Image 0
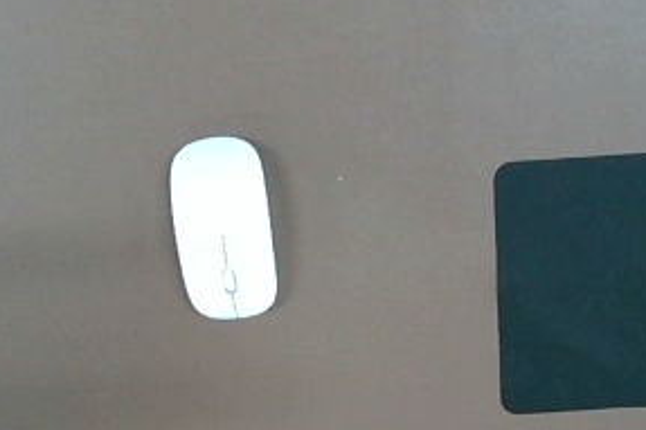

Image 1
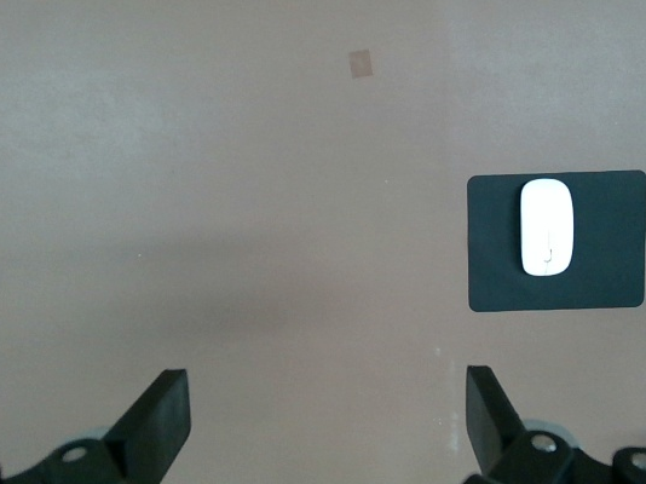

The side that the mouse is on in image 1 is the right.
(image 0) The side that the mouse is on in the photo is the left.
